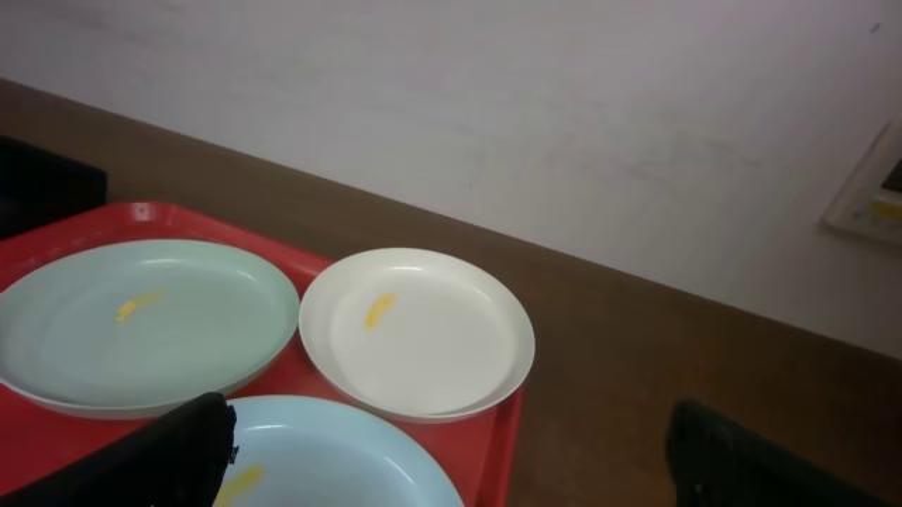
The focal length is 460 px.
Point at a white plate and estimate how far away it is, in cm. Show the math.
Location: (416, 331)
Edge pixels: (300, 335), (533, 335)
Apparent span = 533 - 300 = 233 px
Real span: about 18.6 cm
Distance = focal length * real span / apparent span = 460 * 18.6 / 233 = 36.7 cm
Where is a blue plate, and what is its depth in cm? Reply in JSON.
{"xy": [338, 458], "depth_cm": 27.3}
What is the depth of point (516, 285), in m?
0.521
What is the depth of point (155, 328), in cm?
33.0
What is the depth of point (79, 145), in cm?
56.8
